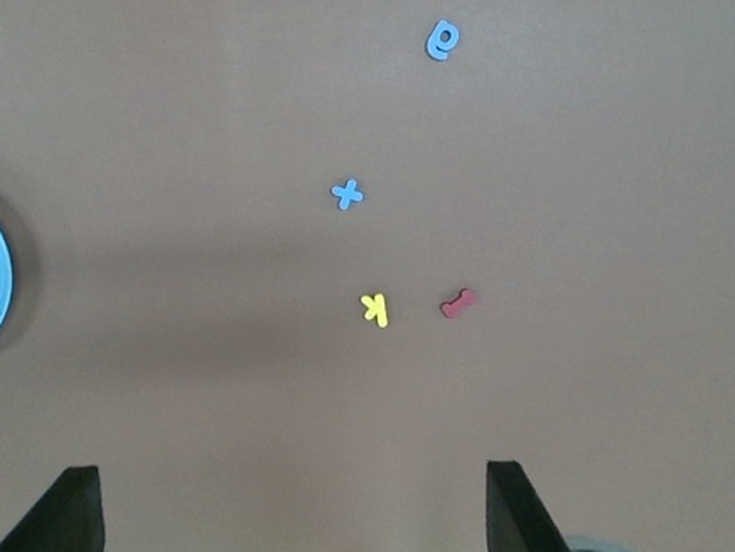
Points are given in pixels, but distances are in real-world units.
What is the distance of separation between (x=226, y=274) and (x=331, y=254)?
105 mm

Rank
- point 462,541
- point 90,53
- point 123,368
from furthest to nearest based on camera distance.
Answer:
1. point 462,541
2. point 123,368
3. point 90,53

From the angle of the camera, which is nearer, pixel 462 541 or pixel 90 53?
pixel 90 53

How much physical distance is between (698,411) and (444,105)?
40.5 cm

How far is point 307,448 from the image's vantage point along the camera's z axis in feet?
2.243

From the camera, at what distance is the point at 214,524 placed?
27.56 inches

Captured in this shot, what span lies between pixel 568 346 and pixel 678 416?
0.138 meters

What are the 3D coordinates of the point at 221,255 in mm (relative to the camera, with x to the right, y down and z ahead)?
(-144, -20, 637)

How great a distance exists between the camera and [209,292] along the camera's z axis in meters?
0.645

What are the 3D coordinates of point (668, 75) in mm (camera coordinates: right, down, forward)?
(280, -188, 609)

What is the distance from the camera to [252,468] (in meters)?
0.687

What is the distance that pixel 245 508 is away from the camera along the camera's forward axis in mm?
697

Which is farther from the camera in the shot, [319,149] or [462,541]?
[462,541]

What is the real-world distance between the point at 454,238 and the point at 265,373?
233mm

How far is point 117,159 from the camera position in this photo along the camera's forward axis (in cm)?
61.3

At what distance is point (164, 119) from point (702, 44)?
50.8 centimetres

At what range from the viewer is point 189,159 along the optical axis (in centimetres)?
61.5

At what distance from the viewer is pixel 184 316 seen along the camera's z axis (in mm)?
649

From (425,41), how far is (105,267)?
1.246 feet

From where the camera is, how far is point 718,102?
2.021 feet

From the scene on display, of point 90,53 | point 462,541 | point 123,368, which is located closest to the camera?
point 90,53

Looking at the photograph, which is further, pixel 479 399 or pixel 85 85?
pixel 479 399

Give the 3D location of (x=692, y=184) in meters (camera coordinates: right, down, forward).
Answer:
(0.310, -0.088, 0.633)
